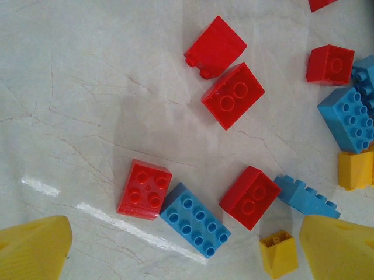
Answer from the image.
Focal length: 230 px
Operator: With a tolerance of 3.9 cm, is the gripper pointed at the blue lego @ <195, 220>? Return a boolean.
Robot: false
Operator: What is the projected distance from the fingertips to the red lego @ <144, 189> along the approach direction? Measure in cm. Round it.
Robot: approx. 8 cm
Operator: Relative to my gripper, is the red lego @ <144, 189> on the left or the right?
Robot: left
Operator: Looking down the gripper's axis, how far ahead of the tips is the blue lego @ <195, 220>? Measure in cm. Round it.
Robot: approx. 8 cm
